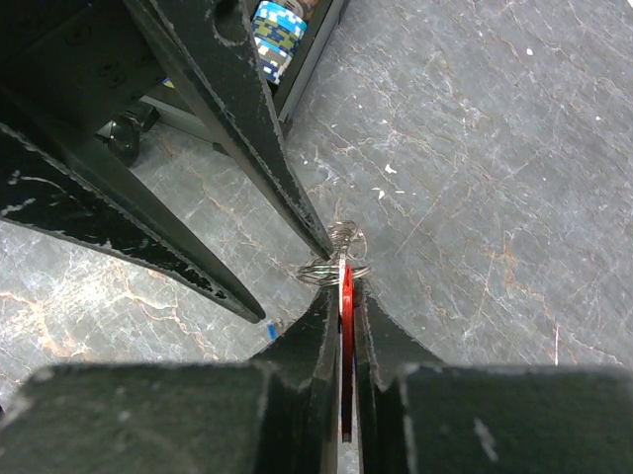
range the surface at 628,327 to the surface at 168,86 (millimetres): 449
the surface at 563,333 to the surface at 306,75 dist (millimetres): 322
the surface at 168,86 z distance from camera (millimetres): 316
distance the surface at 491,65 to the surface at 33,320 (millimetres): 456
